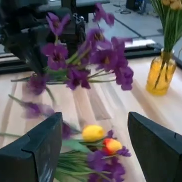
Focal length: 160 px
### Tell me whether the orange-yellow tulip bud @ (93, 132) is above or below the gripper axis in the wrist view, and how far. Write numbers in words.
fifteen centimetres down

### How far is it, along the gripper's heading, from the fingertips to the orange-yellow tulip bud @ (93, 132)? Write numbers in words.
twenty centimetres

